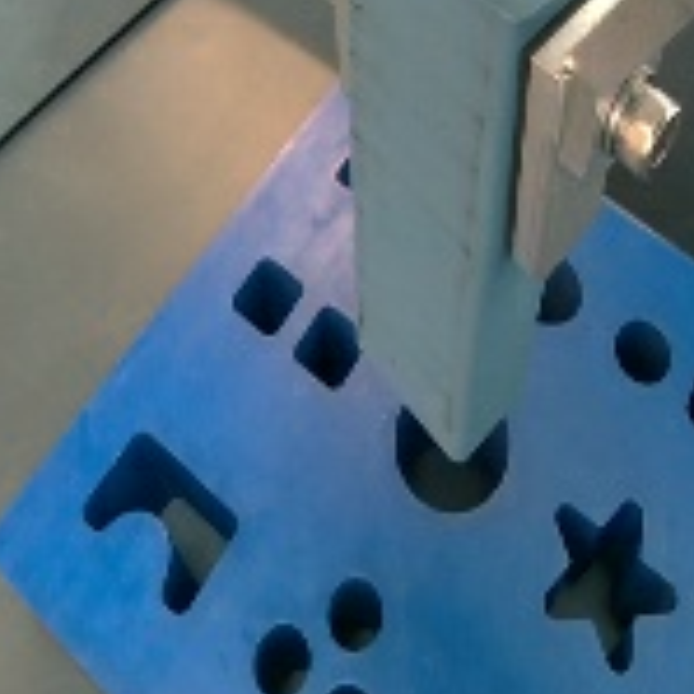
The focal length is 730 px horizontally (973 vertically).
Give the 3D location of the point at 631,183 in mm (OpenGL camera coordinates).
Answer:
(147, 63, -359)

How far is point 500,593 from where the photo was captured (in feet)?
0.817

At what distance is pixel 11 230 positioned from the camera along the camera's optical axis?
0.390m

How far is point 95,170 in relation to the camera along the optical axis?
403mm

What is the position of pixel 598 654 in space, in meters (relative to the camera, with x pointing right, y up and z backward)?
(0.084, -0.077, -0.238)

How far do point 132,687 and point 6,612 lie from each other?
0.094 m

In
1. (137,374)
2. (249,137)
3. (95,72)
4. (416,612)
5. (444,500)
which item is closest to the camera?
(416,612)

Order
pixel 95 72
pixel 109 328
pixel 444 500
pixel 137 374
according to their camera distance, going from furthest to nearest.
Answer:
pixel 95 72, pixel 109 328, pixel 444 500, pixel 137 374

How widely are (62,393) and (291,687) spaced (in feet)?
0.508

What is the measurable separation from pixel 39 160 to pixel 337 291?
0.664 ft

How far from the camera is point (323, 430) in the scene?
0.278 meters

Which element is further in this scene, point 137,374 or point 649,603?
point 137,374

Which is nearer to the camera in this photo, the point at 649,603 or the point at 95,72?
the point at 649,603

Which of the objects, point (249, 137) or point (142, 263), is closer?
point (142, 263)

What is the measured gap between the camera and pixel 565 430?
0.884 feet

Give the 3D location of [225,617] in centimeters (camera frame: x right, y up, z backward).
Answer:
(-4.0, -6.8, -25.5)

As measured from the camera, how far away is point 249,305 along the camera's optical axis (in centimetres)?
31.7

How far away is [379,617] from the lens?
26.4 centimetres

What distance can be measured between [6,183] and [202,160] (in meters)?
0.103

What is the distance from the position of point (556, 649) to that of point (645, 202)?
196 mm

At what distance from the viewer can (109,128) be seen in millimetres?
413

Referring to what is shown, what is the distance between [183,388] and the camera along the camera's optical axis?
0.950ft
